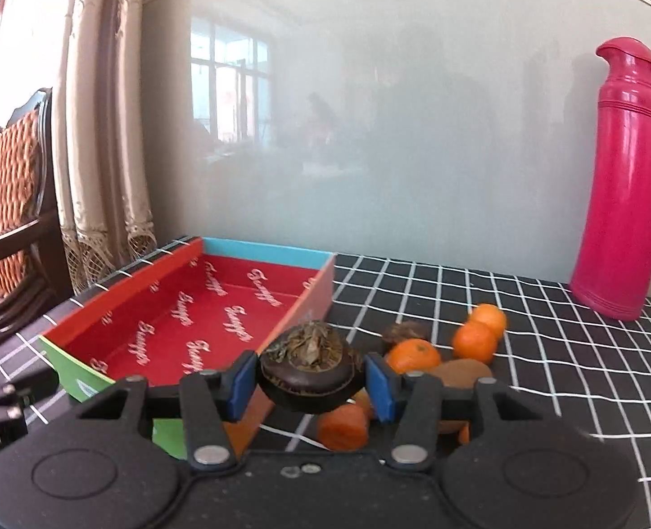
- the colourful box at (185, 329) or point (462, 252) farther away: point (462, 252)
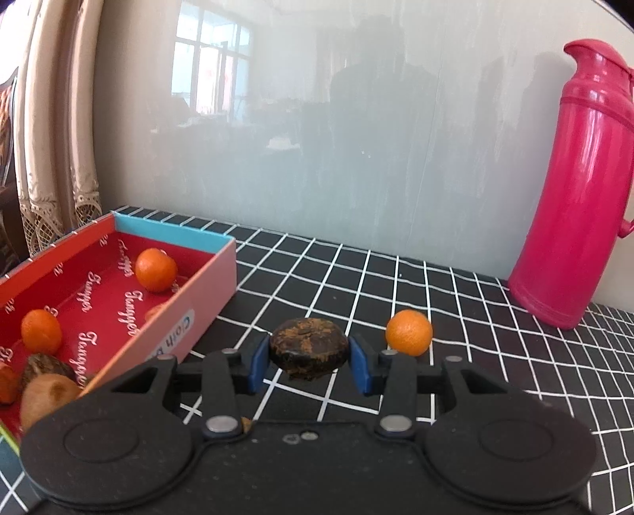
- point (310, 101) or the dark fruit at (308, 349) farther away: point (310, 101)
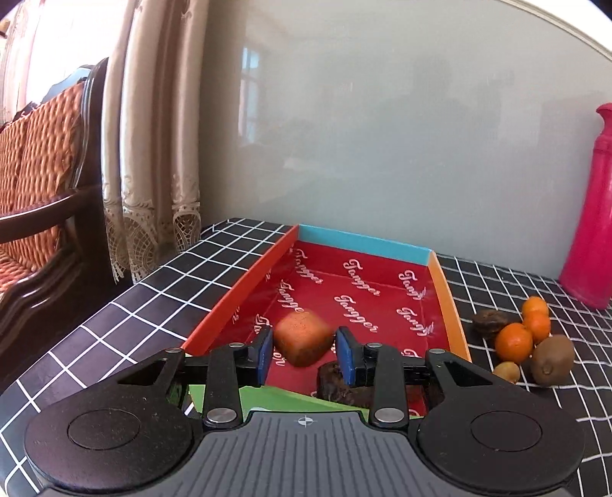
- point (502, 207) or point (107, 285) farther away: point (107, 285)
